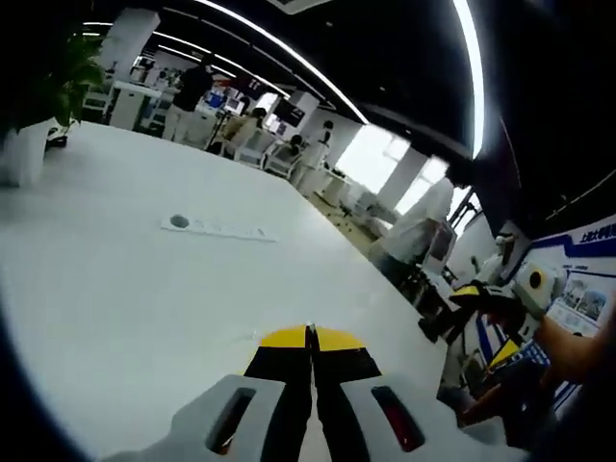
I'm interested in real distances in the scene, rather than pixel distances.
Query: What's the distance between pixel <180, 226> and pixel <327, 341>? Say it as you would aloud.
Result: thirty-eight centimetres
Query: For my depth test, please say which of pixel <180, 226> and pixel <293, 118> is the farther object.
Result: pixel <293, 118>
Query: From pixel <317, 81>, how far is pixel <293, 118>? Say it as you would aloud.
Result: two hundred thirty-two centimetres
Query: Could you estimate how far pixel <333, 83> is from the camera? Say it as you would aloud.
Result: three hundred seventy-three centimetres
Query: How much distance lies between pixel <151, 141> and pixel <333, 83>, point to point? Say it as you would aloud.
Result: four hundred fifty-two centimetres
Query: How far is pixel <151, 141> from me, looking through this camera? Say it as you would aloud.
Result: fifty-six centimetres
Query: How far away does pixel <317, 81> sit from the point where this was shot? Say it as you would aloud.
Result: four hundred forty-two centimetres
